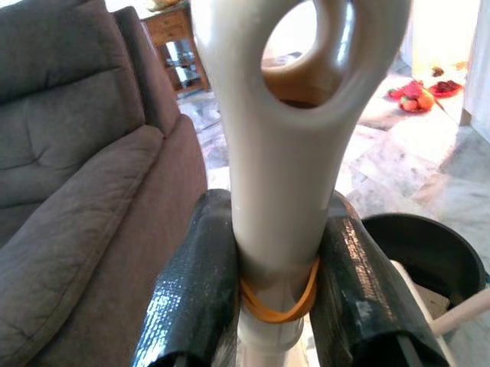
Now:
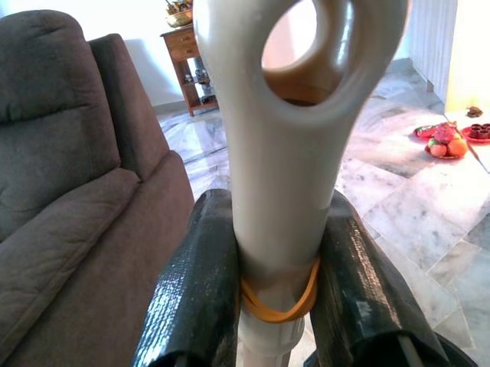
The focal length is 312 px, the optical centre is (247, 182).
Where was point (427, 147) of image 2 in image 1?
[400, 104]
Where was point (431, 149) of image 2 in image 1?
[403, 105]
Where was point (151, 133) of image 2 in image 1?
[167, 96]
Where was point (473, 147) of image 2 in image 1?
[438, 100]
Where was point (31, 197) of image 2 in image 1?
[72, 154]
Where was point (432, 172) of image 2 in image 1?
[406, 124]
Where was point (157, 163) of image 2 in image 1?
[174, 123]
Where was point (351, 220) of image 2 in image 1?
on the gripper
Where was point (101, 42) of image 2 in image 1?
[120, 14]
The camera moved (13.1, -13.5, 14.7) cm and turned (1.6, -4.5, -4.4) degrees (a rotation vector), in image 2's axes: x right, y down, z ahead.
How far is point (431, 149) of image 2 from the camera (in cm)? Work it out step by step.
Same point in image 1: (403, 105)
Lens distortion: small
Without the rotation = (403, 105) rotated by (-1.6, 4.5, 4.4) degrees = (439, 125)
Shift in y = 125 - 149 = -24 px
Pixels from centre = 125 - 182 = -57 px
Depth = (focal length · move down - pixels from centre · move ahead) / shift = (312 · (-13.5) - (-57) · 14.7) / (-24) = (-4212 - (-837.9)) / (-24) = -3374.1 / (-24) = 140.6 cm
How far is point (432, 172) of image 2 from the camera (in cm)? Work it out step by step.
Same point in image 1: (406, 124)
Lens distortion: small
Without the rotation = (406, 124) rotated by (-1.6, 4.5, 4.4) degrees = (441, 144)
Shift in y = 144 - 172 = -28 px
Pixels from centre = 144 - 182 = -38 px
Depth = (focal length · move down - pixels from centre · move ahead) / shift = (312 · (-13.5) - (-38) · 14.7) / (-28) = (-4212 - (-558.6)) / (-28) = -3653.4 / (-28) = 130.5 cm
